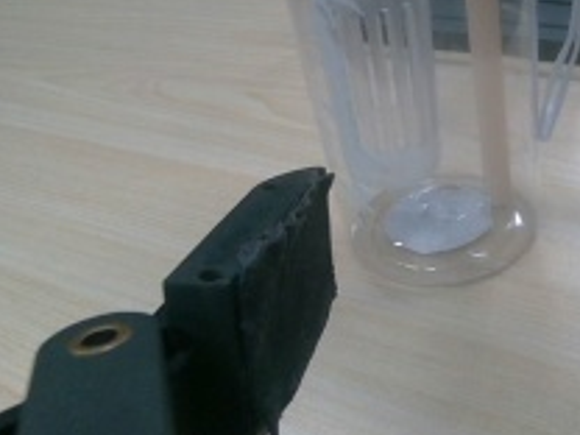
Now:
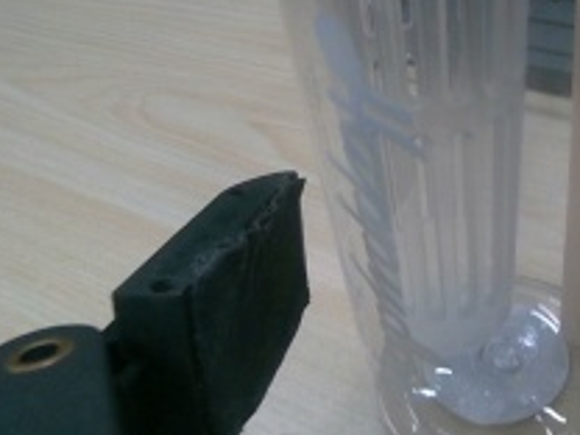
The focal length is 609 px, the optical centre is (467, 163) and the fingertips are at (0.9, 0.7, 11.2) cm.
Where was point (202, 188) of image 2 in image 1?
[212, 137]
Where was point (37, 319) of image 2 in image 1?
[93, 223]
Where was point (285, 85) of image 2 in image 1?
[276, 66]
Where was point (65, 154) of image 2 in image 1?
[97, 123]
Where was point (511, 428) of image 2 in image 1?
[448, 254]
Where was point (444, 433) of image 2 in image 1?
[403, 264]
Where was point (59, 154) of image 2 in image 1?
[93, 123]
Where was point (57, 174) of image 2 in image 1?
[92, 136]
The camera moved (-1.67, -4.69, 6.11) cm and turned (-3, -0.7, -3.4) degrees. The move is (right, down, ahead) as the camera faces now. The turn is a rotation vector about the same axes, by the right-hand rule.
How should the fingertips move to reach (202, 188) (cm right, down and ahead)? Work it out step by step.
Match in image 1: (212, 137)
Lens distortion: small
Corrected for the turn = (212, 137) rotated by (3, 0.7, 3.4) degrees = (223, 90)
Parallax in y = 90 - 188 = -98 px
Pixels from centre = 90 - 163 = -73 px
Depth = (focal length * move down - pixels from centre * move ahead) / parallax = (609 * (-4.69) - (-73) * 6.11) / (-98) = (-2856.21 - (-446.03)) / (-98) = -2410.18 / (-98) = 24.6 cm
Right of the camera = (x - centre x) * depth / focal length = (202 - 467) * 24.6 / 609 = -10.7 cm
Down from the camera = (y - centre y) * depth / focal length = (188 - 163) * 24.6 / 609 = 1.0 cm
From the fingertips = (right, down, depth) - fingertips = (-10.7, 1.0, 24.6) - (0.9, 0.7, 11.2) = (-11.6, 0.3, 13.4) cm
Between the fingers? no
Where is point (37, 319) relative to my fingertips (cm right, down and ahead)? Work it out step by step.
Match in image 1: (93, 223)
Lens distortion: small
Corrected for the turn = (93, 223) rotated by (3, 0.7, 3.4) degrees = (102, 169)
Parallax in y = 169 - 319 = -150 px
Pixels from centre = 169 - 163 = 6 px
Depth = (focal length * move down - pixels from centre * move ahead) / parallax = (609 * (-4.69) - 6 * 6.11) / (-150) = (-2856.21 - 36.66) / (-150) = -2892.87 / (-150) = 19.3 cm
Right of the camera ≈ -13.8 cm
Down from the camera ≈ 5.0 cm
From the fingertips = (right, down, depth) - fingertips = (-13.8, 5.0, 19.3) - (0.9, 0.7, 11.2) = (-14.7, 4.3, 8.1) cm
Between the fingers? no
